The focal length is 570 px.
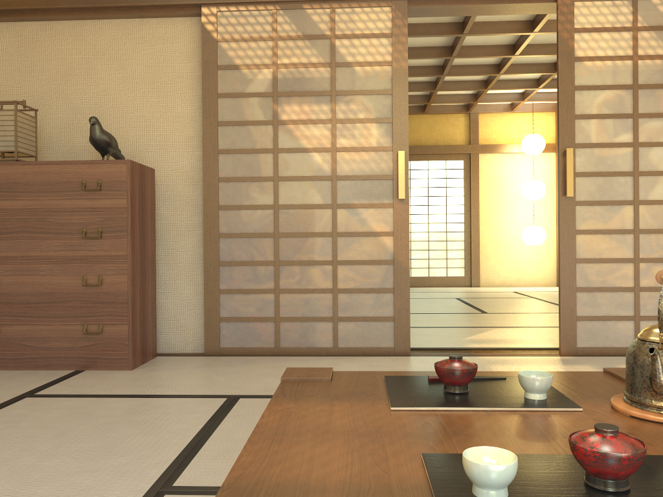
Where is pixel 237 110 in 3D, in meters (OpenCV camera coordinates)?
(-0.60, -0.89, 3.69)

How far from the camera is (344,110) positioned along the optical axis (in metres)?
3.66

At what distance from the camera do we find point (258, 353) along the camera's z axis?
12.1ft

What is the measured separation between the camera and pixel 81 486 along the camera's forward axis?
166 centimetres

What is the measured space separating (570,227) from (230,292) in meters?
2.18

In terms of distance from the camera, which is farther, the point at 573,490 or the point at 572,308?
the point at 572,308

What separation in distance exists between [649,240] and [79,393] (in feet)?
11.1

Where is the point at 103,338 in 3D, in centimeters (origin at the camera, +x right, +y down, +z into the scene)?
(-129, 51, 324)

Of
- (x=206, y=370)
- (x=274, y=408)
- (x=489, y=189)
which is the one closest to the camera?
(x=274, y=408)

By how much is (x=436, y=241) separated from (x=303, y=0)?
21.1 feet

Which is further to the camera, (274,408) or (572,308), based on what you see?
(572,308)

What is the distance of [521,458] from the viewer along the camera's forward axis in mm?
916

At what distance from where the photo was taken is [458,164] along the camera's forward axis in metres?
9.60

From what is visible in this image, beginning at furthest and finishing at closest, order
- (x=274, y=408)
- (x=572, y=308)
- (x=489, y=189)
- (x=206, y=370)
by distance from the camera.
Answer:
(x=489, y=189) > (x=572, y=308) > (x=206, y=370) > (x=274, y=408)

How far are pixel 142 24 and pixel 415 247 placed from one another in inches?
259

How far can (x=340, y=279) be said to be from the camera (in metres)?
3.67

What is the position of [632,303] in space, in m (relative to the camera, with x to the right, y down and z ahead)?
(1.88, 0.34, 3.58)

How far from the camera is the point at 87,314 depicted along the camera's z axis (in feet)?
10.7

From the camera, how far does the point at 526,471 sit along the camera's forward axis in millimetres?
864

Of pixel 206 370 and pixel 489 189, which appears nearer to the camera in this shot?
pixel 206 370

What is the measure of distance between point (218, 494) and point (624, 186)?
349 centimetres

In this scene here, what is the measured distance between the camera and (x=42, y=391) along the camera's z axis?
9.09 ft

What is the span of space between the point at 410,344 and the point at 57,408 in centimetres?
204
